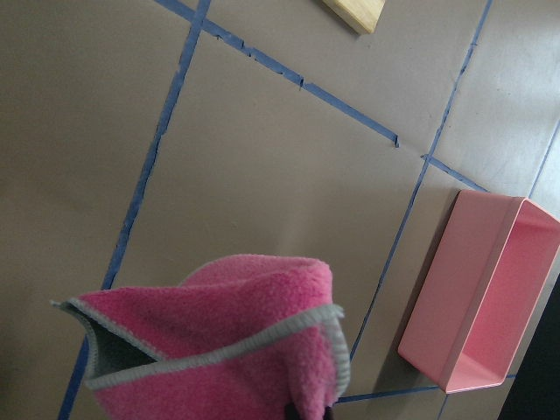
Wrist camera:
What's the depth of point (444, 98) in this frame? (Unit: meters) 0.583
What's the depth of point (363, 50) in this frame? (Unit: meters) 0.466
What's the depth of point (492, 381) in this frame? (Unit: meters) 0.754
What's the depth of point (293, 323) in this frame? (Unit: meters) 0.153
